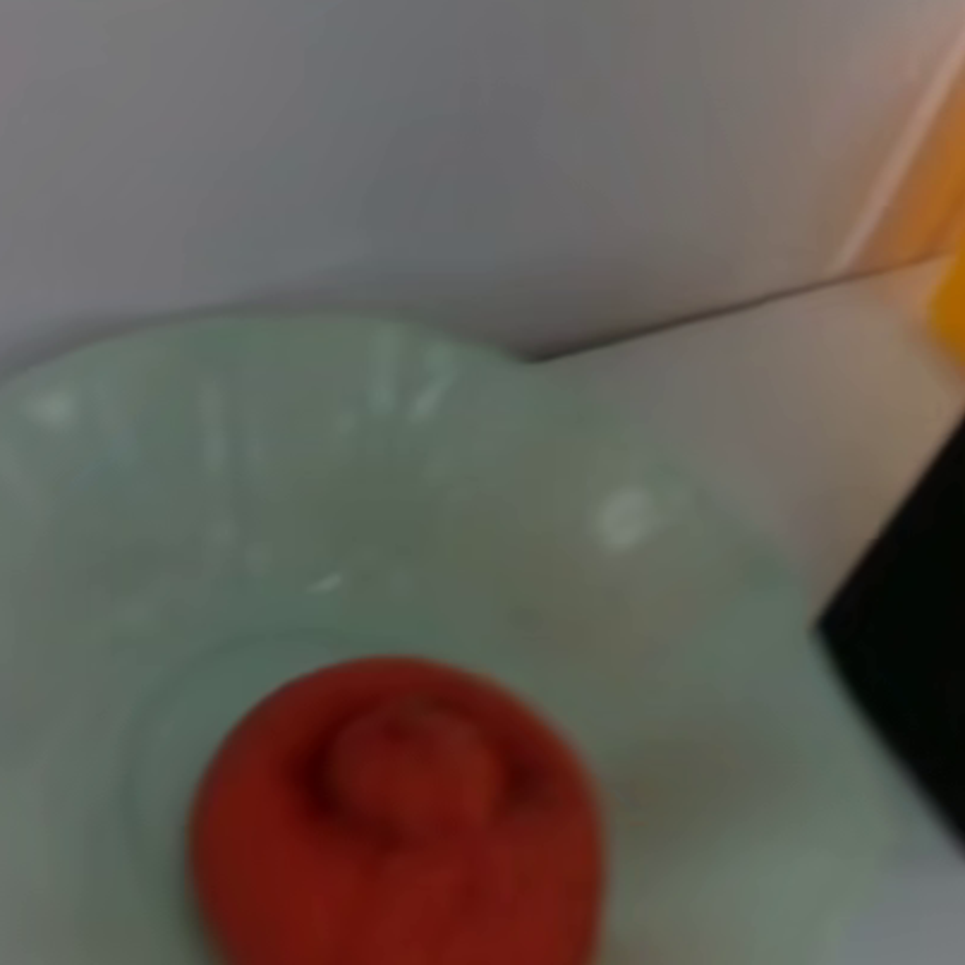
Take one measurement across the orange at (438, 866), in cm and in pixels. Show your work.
Physical size ~ 8.2 cm
Endpoints: (192, 866), (602, 866)
Size in the image = 602 - 192 = 410 px
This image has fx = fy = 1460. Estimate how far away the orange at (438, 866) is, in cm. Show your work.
Depth = focal length * physical size / size in the image = 1460 * 8.2 / 410 = 29.2 cm
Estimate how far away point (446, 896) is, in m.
0.27
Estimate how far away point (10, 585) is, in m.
0.34
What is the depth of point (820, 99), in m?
0.42
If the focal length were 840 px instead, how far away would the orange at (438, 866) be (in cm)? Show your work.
Depth = focal length * physical size / size in the image = 840 * 8.2 / 410 = 16.8 cm
